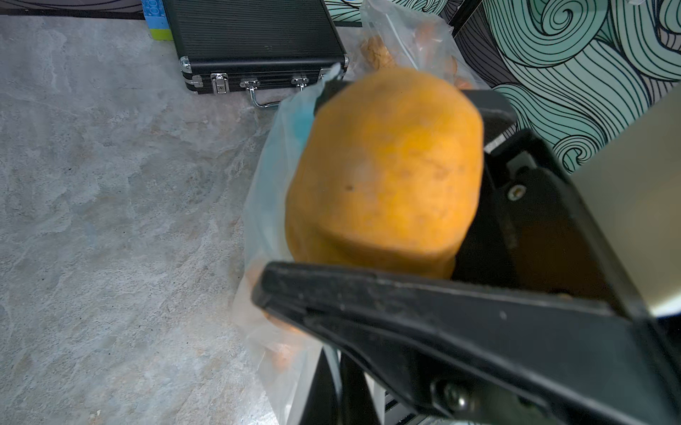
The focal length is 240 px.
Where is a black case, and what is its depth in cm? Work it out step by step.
Location: (266, 41)
Edge pixels: (176, 46), (343, 46)
Apparent span = 343 - 176 = 167 px
Actual span ≈ 29.1 cm
Distance = focal length * actual span / apparent span = 240 * 29.1 / 167 = 41.8 cm
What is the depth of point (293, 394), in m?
0.339
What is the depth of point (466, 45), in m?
0.713
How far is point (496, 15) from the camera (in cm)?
63.4
